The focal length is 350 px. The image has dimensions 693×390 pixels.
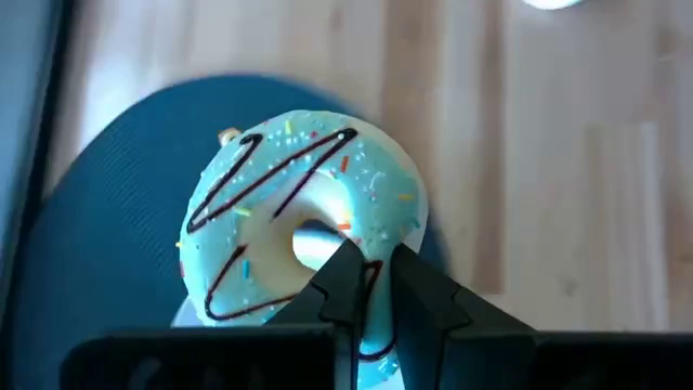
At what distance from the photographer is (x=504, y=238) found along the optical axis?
0.234 meters

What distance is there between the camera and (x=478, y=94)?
0.252 m

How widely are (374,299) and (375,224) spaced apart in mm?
20

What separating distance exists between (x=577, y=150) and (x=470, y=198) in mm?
76

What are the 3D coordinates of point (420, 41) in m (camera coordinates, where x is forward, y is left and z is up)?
(0.269, -0.055, 0.121)

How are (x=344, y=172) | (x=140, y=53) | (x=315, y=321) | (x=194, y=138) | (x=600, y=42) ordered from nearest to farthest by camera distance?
(x=315, y=321) → (x=344, y=172) → (x=600, y=42) → (x=194, y=138) → (x=140, y=53)

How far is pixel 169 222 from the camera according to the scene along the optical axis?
0.970ft

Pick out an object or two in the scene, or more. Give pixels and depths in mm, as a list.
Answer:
- large green-white iced donut (298,217): 112 mm

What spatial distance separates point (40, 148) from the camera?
0.336 meters

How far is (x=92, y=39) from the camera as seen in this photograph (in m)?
0.355

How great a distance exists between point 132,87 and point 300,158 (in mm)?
312

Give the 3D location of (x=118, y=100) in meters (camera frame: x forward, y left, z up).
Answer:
(0.334, 0.222, 0.095)

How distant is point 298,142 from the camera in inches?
4.22

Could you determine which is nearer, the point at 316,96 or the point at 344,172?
the point at 344,172

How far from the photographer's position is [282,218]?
111 mm

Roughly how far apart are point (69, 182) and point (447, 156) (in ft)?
1.129

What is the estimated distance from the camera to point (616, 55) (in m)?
0.234

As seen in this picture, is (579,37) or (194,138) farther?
(194,138)
